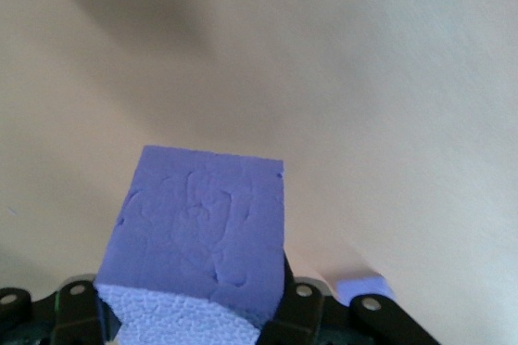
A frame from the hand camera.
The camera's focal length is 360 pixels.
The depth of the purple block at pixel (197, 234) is 0.120 m.
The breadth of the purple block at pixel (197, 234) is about 0.057 m.
